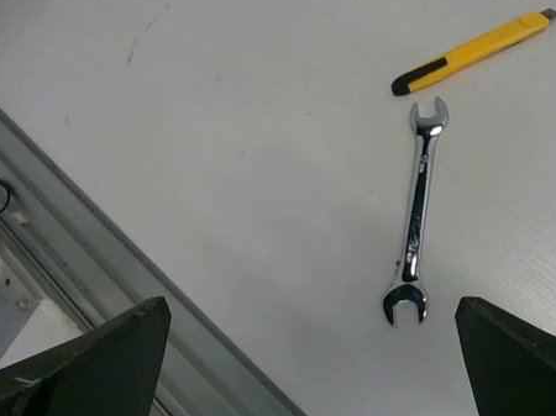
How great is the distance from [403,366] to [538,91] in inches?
7.55

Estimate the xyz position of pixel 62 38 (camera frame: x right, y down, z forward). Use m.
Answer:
(-0.203, -0.159, 0.482)

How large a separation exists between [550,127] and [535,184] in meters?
0.037

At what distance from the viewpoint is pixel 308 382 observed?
31.9 cm

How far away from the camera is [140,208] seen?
0.405 metres

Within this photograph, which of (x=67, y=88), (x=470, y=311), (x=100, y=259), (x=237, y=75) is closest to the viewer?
(x=470, y=311)

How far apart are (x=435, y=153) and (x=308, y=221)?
97 millimetres

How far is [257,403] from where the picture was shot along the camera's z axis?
0.337m

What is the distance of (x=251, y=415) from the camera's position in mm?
338

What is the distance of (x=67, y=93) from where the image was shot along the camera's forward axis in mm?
465

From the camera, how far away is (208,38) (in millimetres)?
409

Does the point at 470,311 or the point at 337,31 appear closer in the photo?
the point at 470,311

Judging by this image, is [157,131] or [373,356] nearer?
[373,356]

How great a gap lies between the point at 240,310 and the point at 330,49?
0.201m

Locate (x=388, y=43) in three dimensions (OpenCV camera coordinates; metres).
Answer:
(0.078, -0.116, 0.343)

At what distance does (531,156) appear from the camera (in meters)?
0.288

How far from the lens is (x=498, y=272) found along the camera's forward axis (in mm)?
283

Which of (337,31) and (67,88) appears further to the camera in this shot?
(67,88)

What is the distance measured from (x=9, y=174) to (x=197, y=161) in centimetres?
22.6

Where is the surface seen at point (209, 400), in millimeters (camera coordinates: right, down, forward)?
(-50, 142, 354)

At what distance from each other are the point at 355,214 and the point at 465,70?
0.392ft

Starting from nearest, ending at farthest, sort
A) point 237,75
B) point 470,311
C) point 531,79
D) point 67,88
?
point 470,311 < point 531,79 < point 237,75 < point 67,88

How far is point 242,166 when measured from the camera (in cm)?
37.2
